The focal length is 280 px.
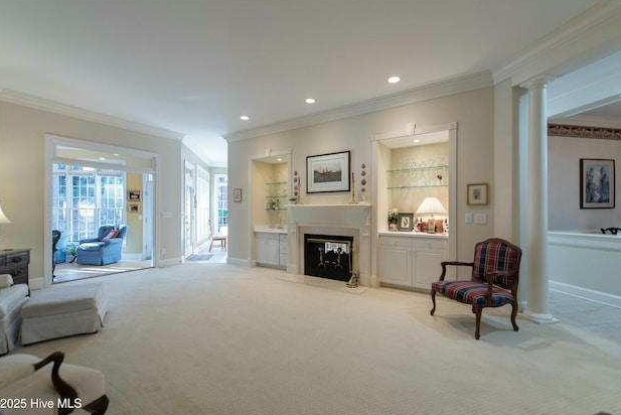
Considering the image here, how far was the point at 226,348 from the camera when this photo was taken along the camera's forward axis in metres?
2.65

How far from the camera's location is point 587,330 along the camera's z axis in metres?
3.00

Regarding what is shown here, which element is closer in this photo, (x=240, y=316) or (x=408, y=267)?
(x=240, y=316)

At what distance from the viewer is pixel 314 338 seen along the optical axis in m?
2.83

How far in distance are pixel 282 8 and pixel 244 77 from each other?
148cm

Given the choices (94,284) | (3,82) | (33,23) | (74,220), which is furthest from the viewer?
(74,220)

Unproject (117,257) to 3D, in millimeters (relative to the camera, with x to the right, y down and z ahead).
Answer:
(-4831, 1247, 7121)

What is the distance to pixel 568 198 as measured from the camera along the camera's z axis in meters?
5.59

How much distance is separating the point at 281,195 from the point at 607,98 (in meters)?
5.60

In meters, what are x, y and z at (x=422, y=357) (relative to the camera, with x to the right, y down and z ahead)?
(0.97, 1.30, 2.47)

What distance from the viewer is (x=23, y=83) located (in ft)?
13.5

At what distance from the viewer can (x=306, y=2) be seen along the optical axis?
248cm

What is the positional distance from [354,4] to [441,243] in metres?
3.20

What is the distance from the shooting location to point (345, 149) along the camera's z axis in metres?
5.06

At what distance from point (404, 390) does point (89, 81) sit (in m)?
5.26

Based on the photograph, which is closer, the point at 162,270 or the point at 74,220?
the point at 162,270

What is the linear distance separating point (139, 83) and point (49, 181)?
256cm

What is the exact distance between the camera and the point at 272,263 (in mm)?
6151

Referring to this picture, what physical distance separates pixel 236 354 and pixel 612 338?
12.1ft

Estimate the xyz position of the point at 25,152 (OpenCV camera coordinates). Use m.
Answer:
(-4.62, -0.89, 4.63)

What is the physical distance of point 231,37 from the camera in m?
2.99

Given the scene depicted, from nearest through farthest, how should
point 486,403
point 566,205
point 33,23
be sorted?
point 486,403 → point 33,23 → point 566,205

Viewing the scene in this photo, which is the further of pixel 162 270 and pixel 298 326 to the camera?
pixel 162 270
